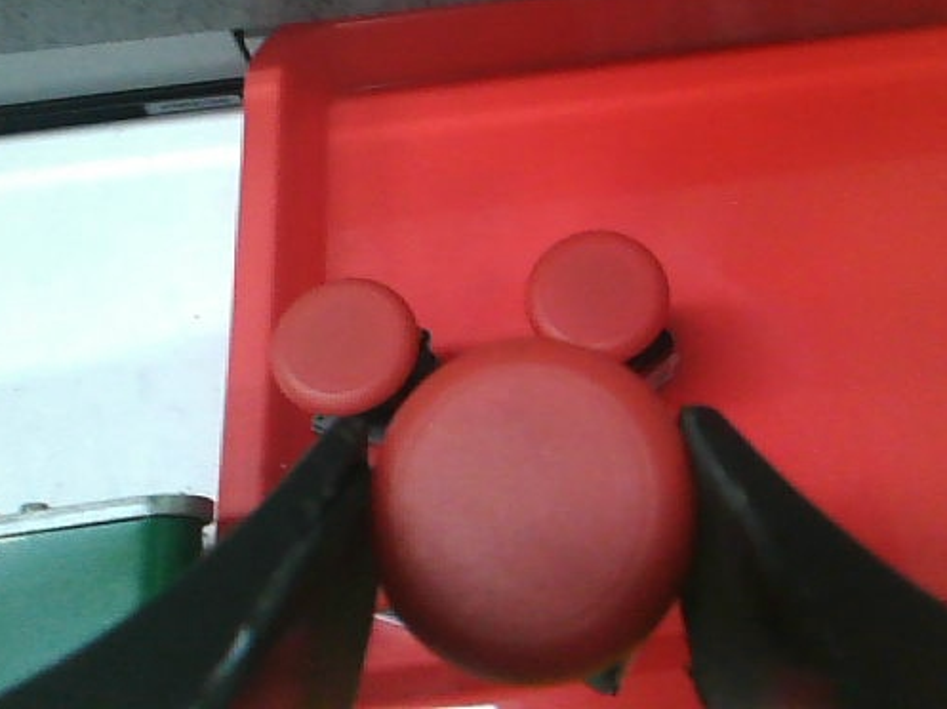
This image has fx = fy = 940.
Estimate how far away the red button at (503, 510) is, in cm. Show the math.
True span ≈ 3.4 cm
Edges: (374, 510), (692, 510)
Span in the image = 692 - 374 = 318 px
Distance from the camera = focal length * true span / span in the image = 940 * 3.4 / 318 = 10.1 cm
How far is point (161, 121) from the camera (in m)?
0.383
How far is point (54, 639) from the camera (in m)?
0.222
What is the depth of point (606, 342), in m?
0.242
